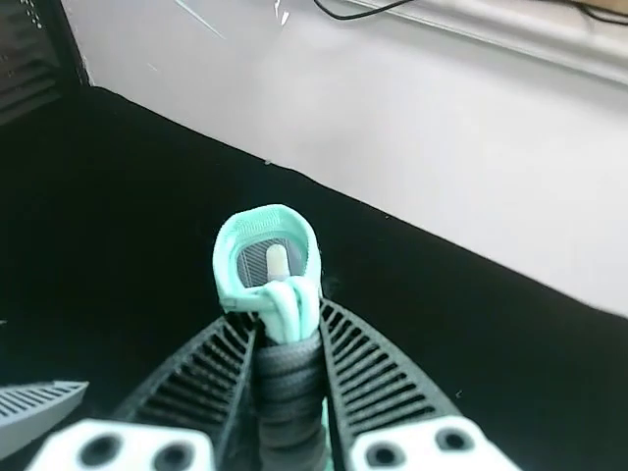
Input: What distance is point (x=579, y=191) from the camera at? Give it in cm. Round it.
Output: 47 cm
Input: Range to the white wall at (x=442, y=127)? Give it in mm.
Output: 499 mm
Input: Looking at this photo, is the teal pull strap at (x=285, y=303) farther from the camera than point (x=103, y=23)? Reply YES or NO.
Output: NO
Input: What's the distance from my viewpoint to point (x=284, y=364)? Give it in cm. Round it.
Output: 11 cm
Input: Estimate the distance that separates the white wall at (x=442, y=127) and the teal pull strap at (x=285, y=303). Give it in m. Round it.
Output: 0.44 m
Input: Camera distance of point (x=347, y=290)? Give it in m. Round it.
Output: 0.50 m
